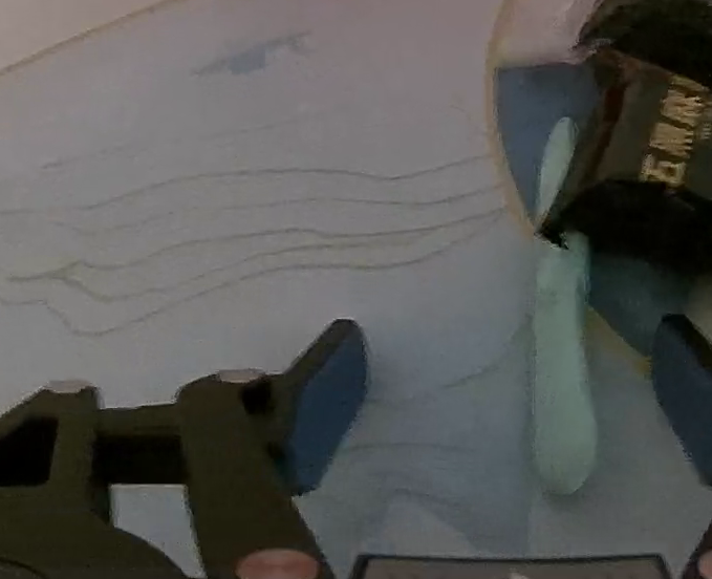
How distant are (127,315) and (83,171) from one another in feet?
0.171

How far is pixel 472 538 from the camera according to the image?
5.97 inches

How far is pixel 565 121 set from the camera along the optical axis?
19.2cm

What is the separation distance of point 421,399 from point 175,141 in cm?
10.4

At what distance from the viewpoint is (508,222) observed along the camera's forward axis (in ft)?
0.614

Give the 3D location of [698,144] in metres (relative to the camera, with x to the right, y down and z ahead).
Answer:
(0.071, -0.029, 0.151)

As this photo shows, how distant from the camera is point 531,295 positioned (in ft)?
0.577

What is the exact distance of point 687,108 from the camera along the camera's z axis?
15.5 cm

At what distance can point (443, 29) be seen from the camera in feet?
0.735

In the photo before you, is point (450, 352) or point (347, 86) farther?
point (347, 86)

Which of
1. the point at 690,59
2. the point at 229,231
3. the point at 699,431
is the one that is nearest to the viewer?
the point at 699,431

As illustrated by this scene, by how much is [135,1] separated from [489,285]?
0.164 metres

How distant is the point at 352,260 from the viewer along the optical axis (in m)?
0.189

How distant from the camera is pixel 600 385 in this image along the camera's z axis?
16.2 centimetres

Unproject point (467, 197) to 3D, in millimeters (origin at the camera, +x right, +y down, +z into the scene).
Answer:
(27, -23, 192)

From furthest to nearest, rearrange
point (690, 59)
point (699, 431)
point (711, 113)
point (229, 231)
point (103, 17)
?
1. point (103, 17)
2. point (229, 231)
3. point (690, 59)
4. point (711, 113)
5. point (699, 431)

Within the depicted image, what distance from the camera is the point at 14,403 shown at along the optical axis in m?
0.184

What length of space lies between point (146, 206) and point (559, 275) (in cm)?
11.1

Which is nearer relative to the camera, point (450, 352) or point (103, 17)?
point (450, 352)

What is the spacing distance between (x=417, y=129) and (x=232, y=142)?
0.170 ft

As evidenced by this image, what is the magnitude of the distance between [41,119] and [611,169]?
17.5 centimetres

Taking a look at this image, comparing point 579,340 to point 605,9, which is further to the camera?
point 605,9

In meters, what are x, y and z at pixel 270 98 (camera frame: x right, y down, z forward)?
(-0.025, -0.054, 0.220)
